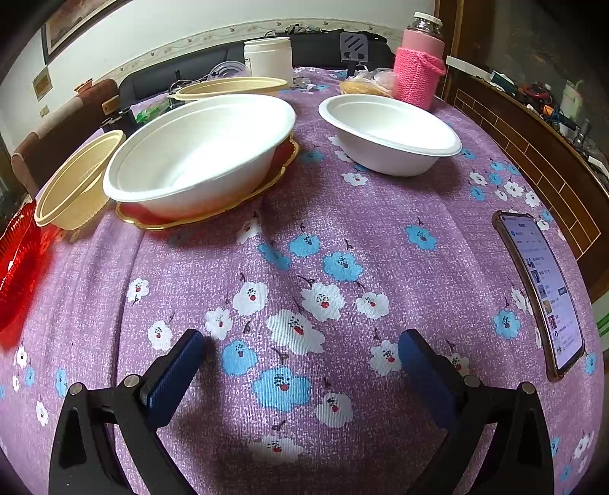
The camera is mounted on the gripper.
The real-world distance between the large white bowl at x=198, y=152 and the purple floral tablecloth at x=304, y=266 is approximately 15.6 cm.
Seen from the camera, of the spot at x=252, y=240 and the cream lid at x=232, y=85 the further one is the cream lid at x=232, y=85.
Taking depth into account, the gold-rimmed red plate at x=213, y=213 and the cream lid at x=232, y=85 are 28.2 cm apart.
